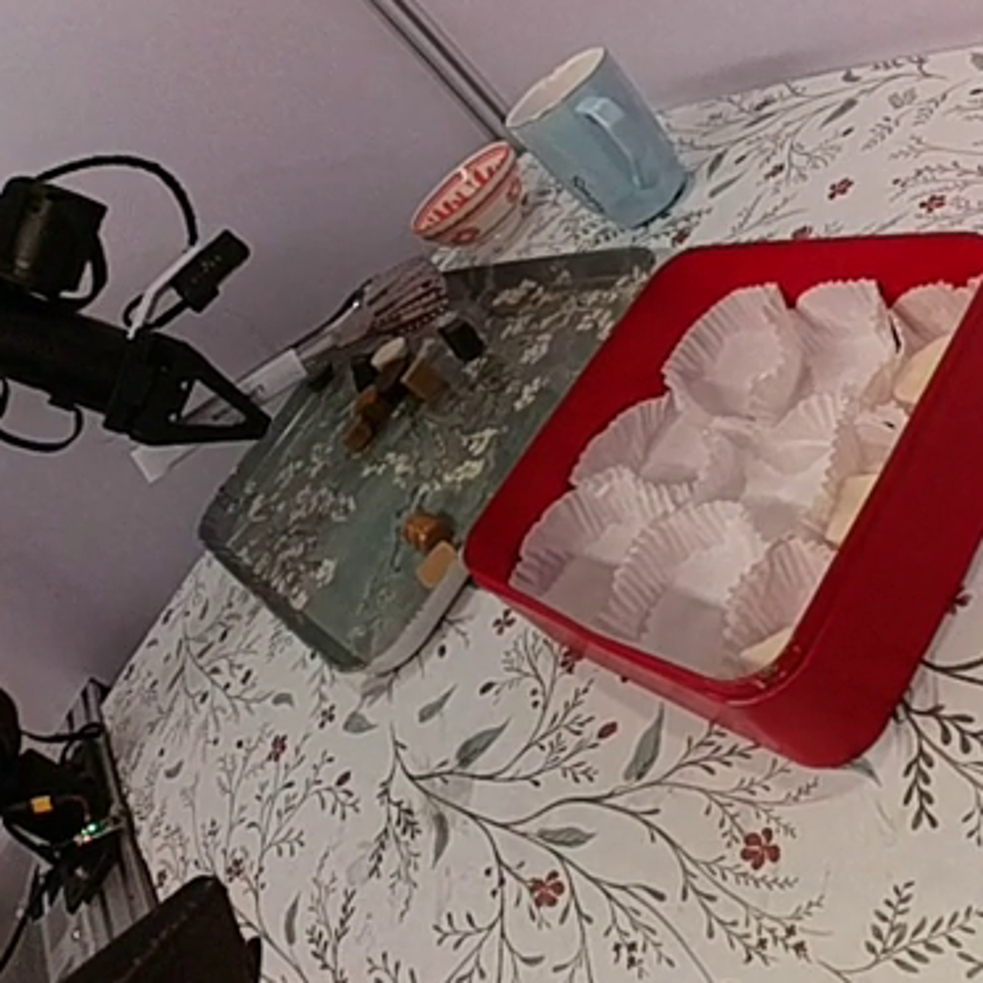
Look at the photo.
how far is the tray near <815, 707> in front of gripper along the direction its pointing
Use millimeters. 132 mm
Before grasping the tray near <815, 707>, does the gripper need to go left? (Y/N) N
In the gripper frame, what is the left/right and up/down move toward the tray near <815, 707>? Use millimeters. right 57 mm, down 78 mm
